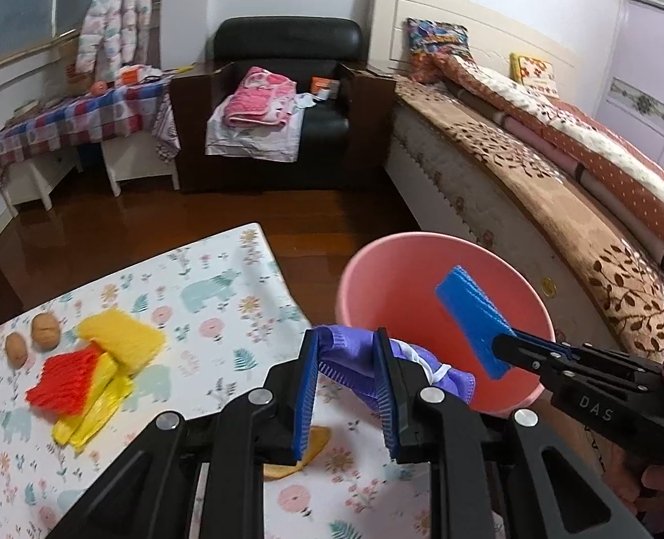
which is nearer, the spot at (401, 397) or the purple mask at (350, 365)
That's the spot at (401, 397).
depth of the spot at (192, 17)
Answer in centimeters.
It's 113.7 centimeters away.
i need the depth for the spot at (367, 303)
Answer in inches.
I'd say 13.5 inches.
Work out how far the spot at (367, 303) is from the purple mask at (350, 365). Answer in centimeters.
My estimate is 22.0 centimeters.
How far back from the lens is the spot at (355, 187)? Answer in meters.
The depth is 1.362 meters.
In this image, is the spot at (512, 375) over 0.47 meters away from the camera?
No.
